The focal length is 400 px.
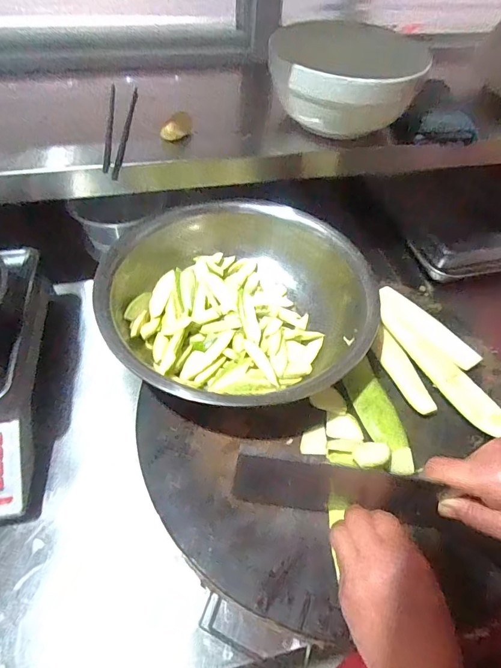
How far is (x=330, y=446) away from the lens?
1.421ft

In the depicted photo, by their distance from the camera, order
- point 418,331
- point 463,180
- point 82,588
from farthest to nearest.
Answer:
point 463,180
point 418,331
point 82,588

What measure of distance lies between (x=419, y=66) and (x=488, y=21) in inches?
7.96

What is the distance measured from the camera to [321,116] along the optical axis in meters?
0.525

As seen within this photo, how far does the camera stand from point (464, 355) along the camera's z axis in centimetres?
52.3

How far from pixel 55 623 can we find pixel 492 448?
43.7cm

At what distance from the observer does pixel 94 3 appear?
696 millimetres

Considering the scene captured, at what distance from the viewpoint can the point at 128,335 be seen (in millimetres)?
477

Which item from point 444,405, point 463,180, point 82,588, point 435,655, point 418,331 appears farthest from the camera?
point 463,180

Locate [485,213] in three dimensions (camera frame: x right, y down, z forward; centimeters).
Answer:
(48.2, -24.7, 82.4)

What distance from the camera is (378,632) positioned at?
27.9cm

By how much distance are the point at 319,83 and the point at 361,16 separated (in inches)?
17.98

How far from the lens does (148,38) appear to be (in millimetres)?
710

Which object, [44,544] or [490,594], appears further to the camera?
[44,544]

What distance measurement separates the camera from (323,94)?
488 mm

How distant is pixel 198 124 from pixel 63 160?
0.217m

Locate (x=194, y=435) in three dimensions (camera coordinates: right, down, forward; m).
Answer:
(-0.062, 0.114, 0.452)

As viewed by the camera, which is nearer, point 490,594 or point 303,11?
point 490,594

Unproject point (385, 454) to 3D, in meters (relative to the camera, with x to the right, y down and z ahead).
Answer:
(0.140, 0.125, 0.417)

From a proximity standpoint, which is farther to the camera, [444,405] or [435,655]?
[444,405]

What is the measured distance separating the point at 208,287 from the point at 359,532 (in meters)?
0.331

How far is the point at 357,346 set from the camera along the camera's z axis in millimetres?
436

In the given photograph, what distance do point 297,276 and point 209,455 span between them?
282mm
